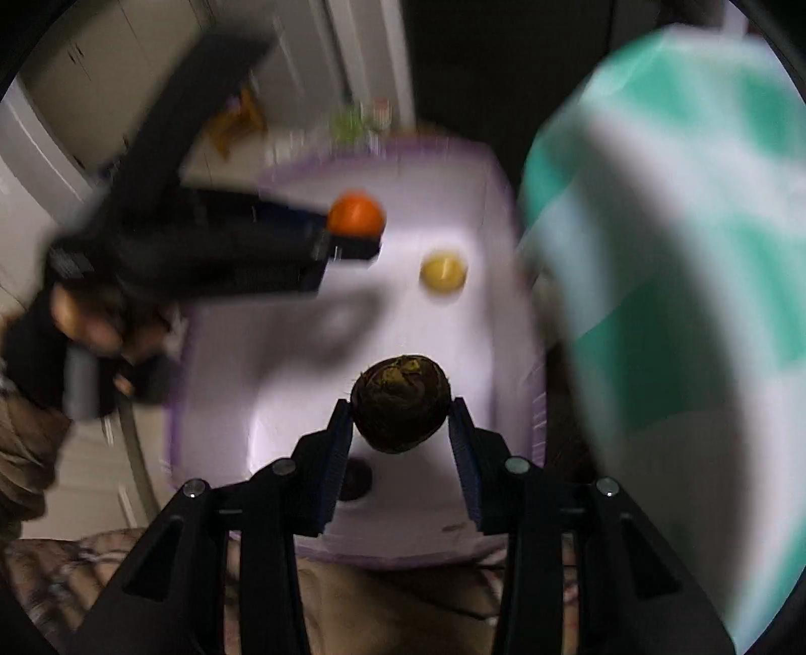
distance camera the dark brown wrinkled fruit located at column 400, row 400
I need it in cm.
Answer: 10.9 centimeters
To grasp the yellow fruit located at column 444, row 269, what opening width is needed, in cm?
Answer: 4.9 centimeters
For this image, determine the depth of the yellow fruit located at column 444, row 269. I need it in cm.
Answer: 30.0 centimeters
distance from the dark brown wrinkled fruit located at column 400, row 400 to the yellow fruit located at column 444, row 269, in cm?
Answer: 21.4 centimeters
